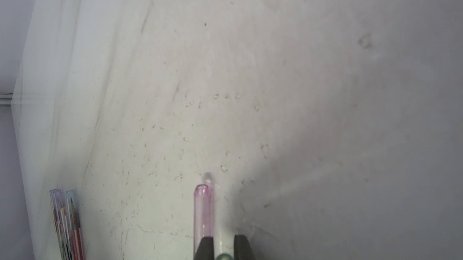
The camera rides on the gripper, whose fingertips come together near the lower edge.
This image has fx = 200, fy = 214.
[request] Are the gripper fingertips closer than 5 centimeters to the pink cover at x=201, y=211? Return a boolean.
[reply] true
